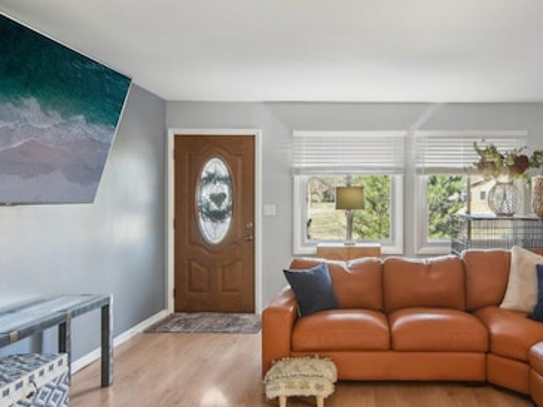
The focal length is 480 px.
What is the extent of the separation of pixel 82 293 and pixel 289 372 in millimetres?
1866

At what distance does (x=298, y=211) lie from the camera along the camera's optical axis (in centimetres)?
550

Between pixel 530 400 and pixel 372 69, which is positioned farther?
pixel 372 69

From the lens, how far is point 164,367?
382 cm

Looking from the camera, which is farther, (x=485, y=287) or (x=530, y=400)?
(x=485, y=287)

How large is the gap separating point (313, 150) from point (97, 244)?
8.39 feet

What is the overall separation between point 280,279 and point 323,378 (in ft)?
8.40

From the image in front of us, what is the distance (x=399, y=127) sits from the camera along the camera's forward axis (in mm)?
5394

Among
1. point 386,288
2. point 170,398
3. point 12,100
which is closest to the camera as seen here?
point 12,100

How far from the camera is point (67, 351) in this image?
3305mm

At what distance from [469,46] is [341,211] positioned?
2.60m

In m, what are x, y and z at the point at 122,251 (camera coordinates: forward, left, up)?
(4.56, 1.37, -0.45)

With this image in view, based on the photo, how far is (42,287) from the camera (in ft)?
11.3

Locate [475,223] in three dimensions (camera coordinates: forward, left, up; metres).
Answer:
(5.18, -2.26, -0.22)

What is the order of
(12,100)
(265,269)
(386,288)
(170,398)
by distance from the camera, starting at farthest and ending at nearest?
1. (265,269)
2. (386,288)
3. (170,398)
4. (12,100)

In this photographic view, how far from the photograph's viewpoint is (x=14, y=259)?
3.17 metres

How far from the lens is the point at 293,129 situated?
216 inches

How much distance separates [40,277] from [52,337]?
450mm

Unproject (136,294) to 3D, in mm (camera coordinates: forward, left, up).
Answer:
(4827, 1324, -908)

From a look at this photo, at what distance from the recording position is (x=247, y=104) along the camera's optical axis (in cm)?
554

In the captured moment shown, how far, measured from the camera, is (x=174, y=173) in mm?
5605

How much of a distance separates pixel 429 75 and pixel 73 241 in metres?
3.24

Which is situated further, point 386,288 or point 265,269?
point 265,269
